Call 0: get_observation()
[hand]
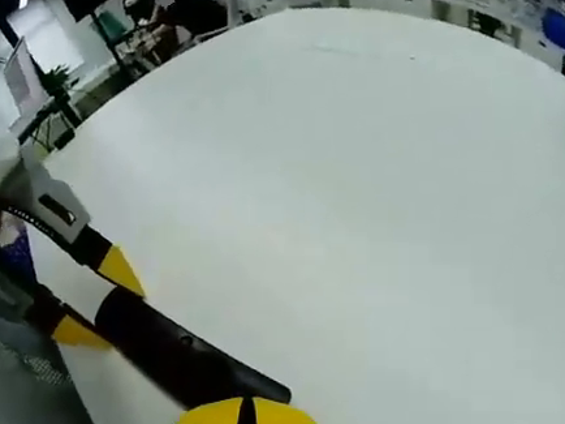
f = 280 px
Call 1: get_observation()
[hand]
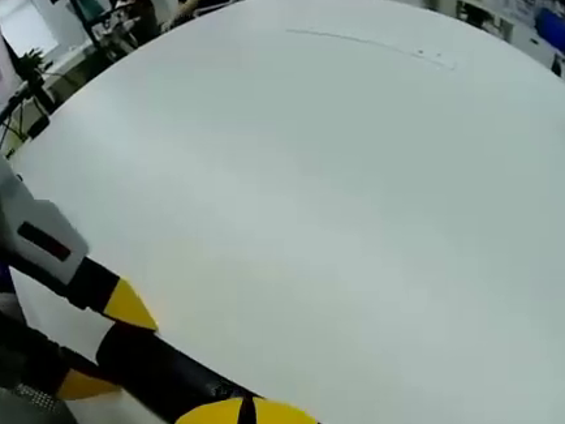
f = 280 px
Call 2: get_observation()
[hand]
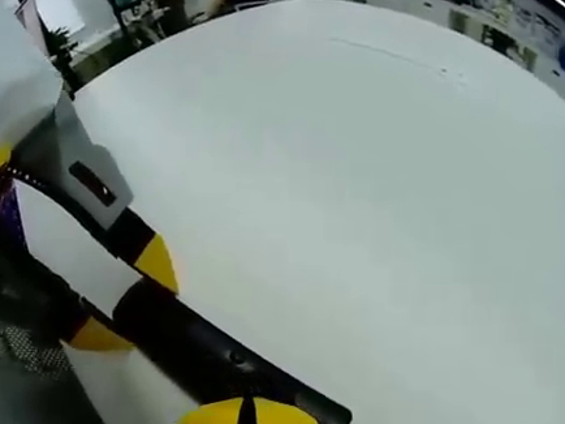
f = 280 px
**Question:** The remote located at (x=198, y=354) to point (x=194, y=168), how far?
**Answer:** Roughly 16.3cm.

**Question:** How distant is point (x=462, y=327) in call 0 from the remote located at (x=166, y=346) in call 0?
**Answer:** I'd say 17.7cm.

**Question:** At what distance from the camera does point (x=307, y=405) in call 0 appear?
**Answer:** Around 11.5cm.

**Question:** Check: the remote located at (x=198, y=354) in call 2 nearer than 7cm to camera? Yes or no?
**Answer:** No

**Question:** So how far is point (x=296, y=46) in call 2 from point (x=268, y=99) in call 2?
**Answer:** Just about 20.6cm.

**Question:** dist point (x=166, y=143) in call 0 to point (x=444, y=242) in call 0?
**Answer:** approx 31.7cm

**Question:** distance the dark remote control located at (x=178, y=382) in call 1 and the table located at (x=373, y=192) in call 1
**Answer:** Best guess: 17.4cm.

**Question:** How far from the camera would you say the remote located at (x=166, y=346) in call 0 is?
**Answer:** 13.8cm from the camera.

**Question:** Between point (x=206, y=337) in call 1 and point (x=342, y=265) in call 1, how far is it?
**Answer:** Close to 9.1cm.

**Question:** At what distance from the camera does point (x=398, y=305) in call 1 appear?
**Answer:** It's 14.1cm away.

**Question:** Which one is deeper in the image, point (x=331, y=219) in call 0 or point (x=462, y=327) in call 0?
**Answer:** Point (x=331, y=219) in call 0 is further away.

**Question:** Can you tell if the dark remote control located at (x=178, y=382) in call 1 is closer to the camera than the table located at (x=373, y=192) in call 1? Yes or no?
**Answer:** Yes

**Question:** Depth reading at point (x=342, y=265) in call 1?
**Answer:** Somewhere near 15.9cm.

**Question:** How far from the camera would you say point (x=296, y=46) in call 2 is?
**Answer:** Looks like 41.7cm.

